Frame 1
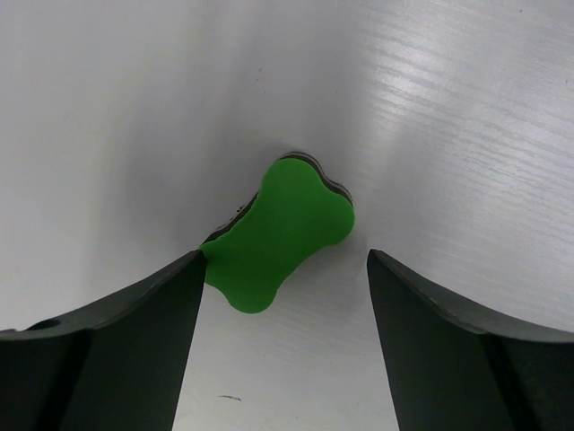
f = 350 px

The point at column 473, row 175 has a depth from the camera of 14.7 centimeters.
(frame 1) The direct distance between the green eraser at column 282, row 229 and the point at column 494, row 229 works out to 9.5 centimeters.
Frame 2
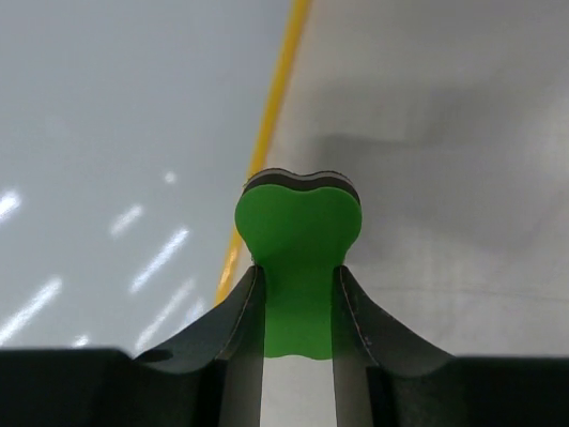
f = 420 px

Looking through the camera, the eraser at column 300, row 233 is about 14.2 centimeters away.
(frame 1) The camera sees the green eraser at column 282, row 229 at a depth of 14.5 centimeters.
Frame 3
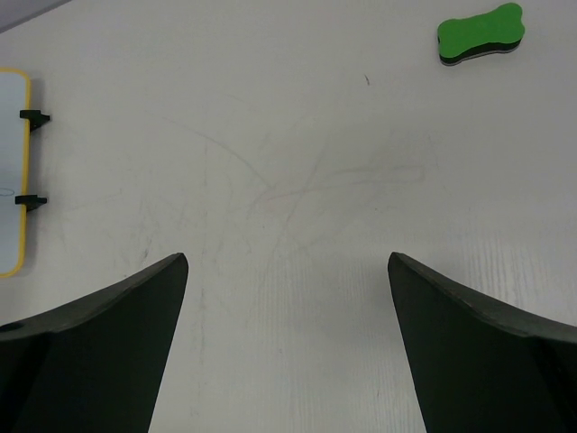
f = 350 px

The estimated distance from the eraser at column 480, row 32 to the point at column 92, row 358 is 40.6 centimeters.
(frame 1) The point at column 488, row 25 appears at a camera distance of 12.6 centimeters.
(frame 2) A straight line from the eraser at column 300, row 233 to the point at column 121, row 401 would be 10.6 centimeters long.
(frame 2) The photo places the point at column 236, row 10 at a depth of 19.4 centimeters.
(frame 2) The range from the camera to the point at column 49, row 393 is 3.2 centimeters.
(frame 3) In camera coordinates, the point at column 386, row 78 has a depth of 37.9 centimeters.
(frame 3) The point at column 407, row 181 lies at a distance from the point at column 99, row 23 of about 58.8 centimeters.
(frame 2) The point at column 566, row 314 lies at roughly 15.9 centimeters from the camera.
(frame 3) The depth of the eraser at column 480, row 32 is 33.7 centimeters.
